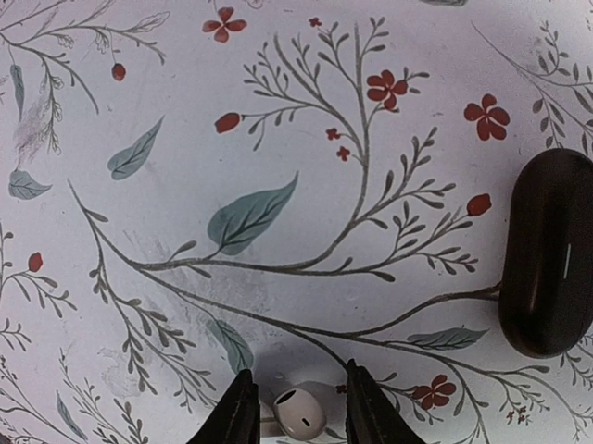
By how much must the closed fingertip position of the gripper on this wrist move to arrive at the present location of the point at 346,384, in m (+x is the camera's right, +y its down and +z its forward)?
(0.015, 0.002, 0.000)

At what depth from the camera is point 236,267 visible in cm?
9.4

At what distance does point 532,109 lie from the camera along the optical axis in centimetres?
8.6

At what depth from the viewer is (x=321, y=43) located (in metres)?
0.089

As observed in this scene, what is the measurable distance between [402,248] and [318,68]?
6.1 cm

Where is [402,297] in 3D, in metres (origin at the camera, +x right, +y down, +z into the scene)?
(0.032, 0.024, 0.092)

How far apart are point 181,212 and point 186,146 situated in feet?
0.068

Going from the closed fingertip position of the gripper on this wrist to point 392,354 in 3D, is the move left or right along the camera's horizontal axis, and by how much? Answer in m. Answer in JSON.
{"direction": "right", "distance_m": 0.029}

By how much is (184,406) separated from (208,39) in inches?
5.15

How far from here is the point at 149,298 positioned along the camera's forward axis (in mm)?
97

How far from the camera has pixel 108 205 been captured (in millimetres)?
96

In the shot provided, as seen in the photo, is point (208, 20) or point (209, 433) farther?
point (208, 20)

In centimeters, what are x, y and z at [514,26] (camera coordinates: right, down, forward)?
(8.2, -7.3, 8.4)

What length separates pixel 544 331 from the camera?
0.070 metres

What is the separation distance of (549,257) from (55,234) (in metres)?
0.168

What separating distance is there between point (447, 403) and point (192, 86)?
142 mm

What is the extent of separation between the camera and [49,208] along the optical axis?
0.098m

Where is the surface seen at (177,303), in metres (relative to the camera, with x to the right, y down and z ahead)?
(-0.039, 0.027, 0.096)

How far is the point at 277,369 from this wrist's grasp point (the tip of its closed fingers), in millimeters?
9

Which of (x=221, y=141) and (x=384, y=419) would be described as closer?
(x=384, y=419)

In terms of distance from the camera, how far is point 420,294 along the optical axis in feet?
0.300

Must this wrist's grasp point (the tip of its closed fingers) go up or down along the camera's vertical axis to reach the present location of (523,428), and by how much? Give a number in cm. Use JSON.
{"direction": "down", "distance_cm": 3.8}

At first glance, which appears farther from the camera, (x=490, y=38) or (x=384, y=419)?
(x=490, y=38)

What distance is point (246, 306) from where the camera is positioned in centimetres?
9.5

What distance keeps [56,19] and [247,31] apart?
0.324 ft
